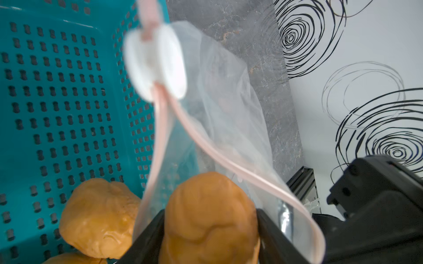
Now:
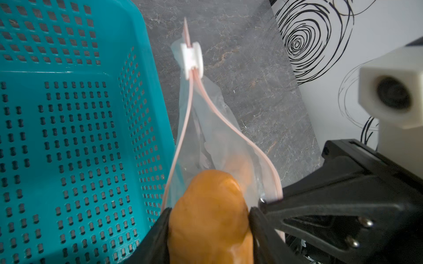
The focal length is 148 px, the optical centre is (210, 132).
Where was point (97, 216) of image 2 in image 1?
hidden
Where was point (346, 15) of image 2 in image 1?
[340, 16]
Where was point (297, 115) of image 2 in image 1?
[286, 107]
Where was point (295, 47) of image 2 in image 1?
[289, 40]
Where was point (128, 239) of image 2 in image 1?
hidden
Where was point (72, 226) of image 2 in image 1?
[53, 209]
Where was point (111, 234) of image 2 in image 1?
hidden
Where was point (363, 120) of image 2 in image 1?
[340, 118]
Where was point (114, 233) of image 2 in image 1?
hidden
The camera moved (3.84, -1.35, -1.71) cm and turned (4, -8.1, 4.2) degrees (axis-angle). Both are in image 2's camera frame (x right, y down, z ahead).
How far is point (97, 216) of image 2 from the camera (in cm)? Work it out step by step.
In image 1: hidden, so can't triangulate
Depth ≈ 19.6 cm
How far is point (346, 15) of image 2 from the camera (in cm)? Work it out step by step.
In image 1: (340, 16)
Lens distortion: small, but non-square pixels can throw off triangulation
Depth ≈ 47.4 cm
